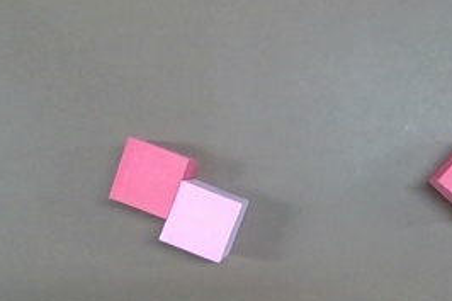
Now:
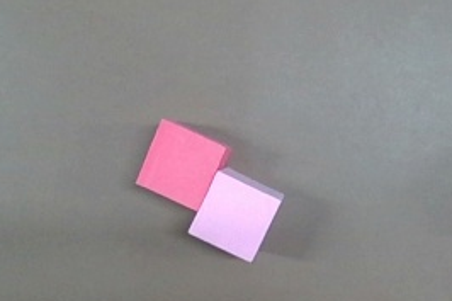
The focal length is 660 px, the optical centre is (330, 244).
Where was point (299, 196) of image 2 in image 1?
[263, 200]
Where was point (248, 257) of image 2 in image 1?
[217, 259]
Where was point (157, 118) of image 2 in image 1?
[125, 137]
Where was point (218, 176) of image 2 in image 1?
[183, 186]
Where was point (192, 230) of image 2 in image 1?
[163, 237]
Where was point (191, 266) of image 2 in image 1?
[168, 273]
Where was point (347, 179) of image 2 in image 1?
[306, 182]
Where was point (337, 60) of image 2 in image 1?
[288, 73]
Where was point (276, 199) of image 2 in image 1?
[239, 204]
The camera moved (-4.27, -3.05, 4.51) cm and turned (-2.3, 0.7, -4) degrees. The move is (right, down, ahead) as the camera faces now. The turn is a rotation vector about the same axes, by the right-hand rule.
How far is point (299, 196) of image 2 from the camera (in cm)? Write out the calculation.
Same point in image 1: (263, 200)
Lens distortion: small
Corrected for the turn = (263, 200) rotated by (2.3, -0.7, 4) degrees = (259, 168)
Parallax in x = 259 - 299 = -40 px
Pixels from centre = 259 - 330 = -71 px
Depth = (focal length · move right - pixels from centre · move ahead) / parallax = (660 · (-4.27) - (-71) · 4.51) / (-40) = (-2818.2 - (-320.21)) / (-40) = -2497.99 / (-40) = 62.4 cm
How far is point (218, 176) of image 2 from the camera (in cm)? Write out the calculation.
Same point in image 1: (183, 186)
Lens distortion: small
Corrected for the turn = (183, 186) rotated by (2.3, -0.7, 4) degrees = (179, 149)
Parallax in x = 179 - 218 = -39 px
Pixels from centre = 179 - 330 = -151 px
Depth = (focal length · move right - pixels from centre · move ahead) / parallax = (660 · (-4.27) - (-151) · 4.51) / (-39) = (-2818.2 - (-681.01)) / (-39) = -2137.19 / (-39) = 54.8 cm
